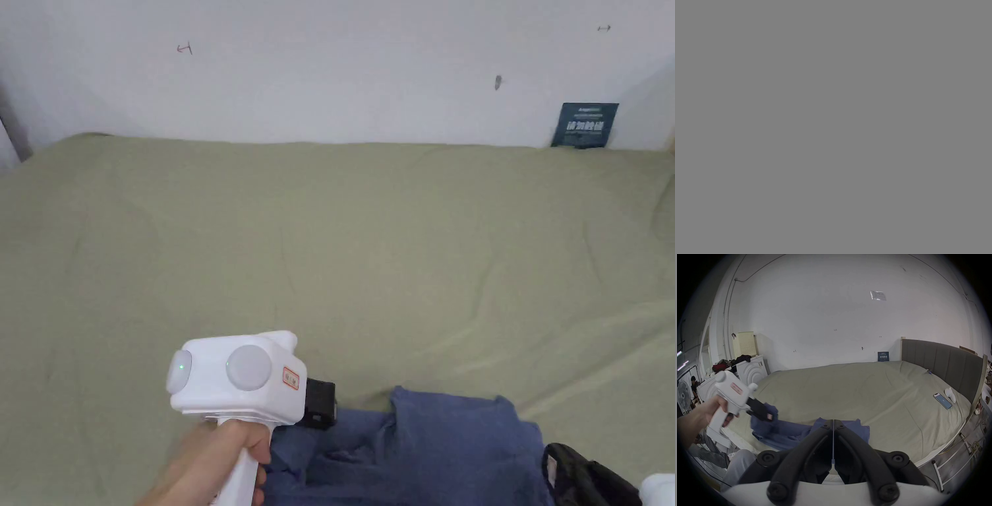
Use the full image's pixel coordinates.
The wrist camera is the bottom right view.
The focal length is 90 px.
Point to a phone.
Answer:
(942,401)

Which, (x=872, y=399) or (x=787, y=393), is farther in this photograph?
(x=787, y=393)

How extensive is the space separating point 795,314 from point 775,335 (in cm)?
47.6

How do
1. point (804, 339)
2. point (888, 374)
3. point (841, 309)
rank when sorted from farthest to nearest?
point (804, 339) > point (841, 309) > point (888, 374)

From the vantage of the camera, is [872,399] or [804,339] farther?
[804,339]

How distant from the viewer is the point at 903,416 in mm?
304

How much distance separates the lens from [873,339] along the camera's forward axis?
112.3 centimetres

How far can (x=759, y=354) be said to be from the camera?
52.49 inches

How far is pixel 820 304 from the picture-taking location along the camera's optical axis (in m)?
0.99

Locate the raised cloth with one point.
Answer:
[793, 430]

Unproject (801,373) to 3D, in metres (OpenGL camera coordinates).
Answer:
(-0.369, 0.074, -1.006)

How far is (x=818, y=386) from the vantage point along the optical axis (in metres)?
0.65

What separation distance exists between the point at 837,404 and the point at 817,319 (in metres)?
1.16

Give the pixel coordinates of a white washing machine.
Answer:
[752,370]

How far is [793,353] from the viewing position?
1.29 meters

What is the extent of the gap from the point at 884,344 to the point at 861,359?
40.7 cm

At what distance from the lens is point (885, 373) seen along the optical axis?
28.31 inches

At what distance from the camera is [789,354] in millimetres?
1303

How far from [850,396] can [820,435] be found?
442 millimetres

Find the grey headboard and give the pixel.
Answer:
[941,363]

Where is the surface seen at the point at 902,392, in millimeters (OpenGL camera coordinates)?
(385, -73, -441)
